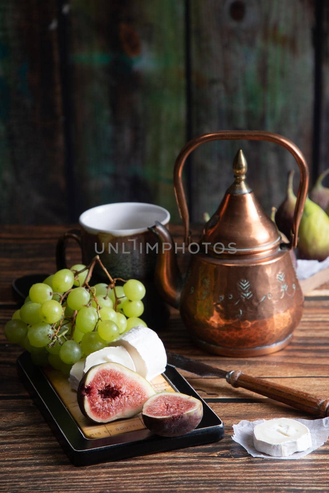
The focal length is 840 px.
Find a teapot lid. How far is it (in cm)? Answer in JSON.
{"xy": [240, 221], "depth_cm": 72.3}
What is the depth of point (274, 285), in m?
0.728
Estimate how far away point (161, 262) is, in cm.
76.6
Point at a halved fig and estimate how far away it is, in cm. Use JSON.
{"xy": [112, 392], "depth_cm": 64.1}
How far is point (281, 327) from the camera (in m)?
0.736
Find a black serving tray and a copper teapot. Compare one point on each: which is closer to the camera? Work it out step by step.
Black serving tray: at (113, 443), depth ≈ 61.4 cm
Copper teapot: at (234, 265), depth ≈ 72.1 cm
Comparison: 61.4 < 72.1
Closer: black serving tray
